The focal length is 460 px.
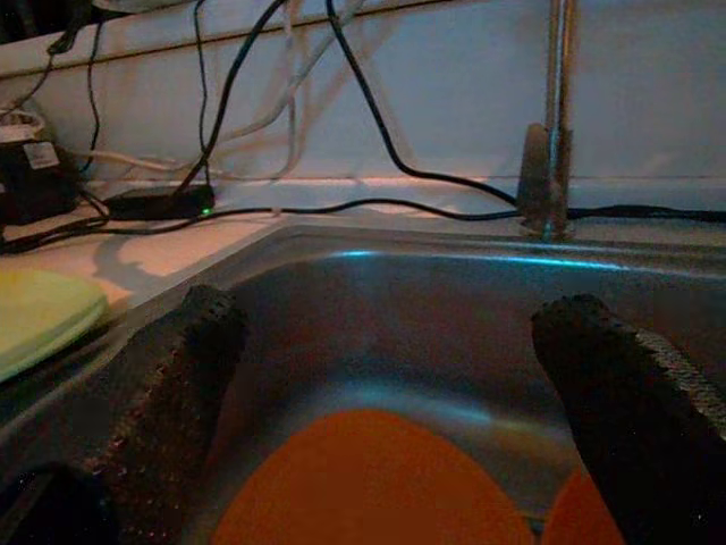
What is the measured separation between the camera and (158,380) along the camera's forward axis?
0.215 ft

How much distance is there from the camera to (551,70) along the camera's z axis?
34.2 cm

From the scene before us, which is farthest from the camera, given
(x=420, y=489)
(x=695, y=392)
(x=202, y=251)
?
(x=202, y=251)

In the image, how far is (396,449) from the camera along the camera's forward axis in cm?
38.5

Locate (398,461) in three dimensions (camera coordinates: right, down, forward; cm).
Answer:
(2.7, 16.0, 37.3)

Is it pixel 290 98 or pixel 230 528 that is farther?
pixel 290 98

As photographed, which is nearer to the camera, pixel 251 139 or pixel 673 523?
pixel 673 523

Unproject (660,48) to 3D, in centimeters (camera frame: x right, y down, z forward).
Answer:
(22.5, -16.7, 34.8)

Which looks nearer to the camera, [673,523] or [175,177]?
[673,523]

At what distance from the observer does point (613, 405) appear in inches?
2.95

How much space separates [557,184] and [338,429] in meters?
0.28

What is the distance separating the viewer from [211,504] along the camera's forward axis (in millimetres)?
347

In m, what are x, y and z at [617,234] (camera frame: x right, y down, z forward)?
(0.206, -0.026, 0.372)

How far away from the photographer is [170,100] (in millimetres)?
549

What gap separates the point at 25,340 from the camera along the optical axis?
297 mm

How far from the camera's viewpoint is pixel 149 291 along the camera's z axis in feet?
1.21

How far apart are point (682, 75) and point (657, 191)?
90 mm

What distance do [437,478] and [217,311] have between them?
12.68 inches

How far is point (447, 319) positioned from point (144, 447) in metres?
0.35

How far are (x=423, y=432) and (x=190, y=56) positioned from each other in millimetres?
468

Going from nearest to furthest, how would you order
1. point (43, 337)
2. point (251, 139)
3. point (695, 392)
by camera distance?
1. point (695, 392)
2. point (43, 337)
3. point (251, 139)

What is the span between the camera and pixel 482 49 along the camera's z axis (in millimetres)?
389

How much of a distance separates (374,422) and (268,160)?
1.041 ft
